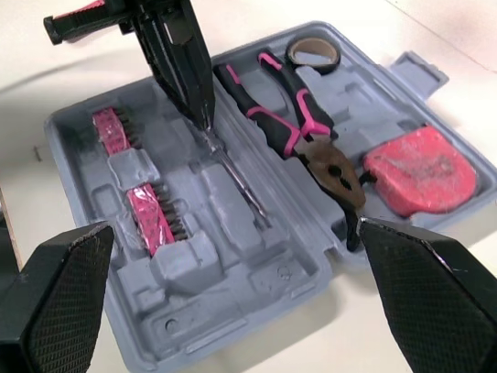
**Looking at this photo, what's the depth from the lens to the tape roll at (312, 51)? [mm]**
296

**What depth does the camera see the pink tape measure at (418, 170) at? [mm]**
219

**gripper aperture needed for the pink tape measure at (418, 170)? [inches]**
2.3

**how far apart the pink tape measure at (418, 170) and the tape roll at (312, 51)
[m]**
0.138

